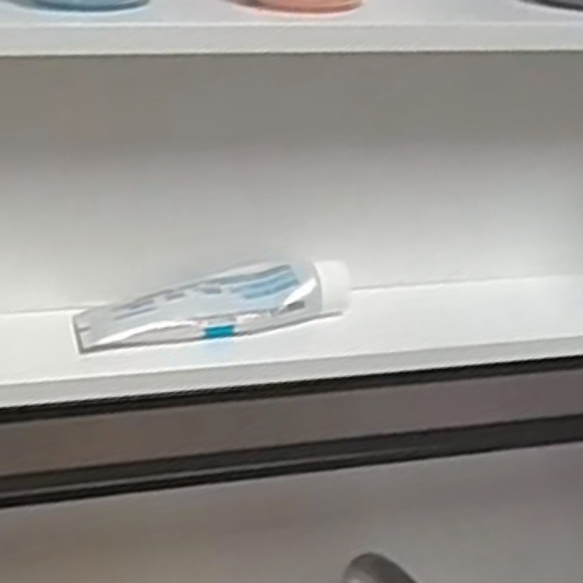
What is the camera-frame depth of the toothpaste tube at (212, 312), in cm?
65.1
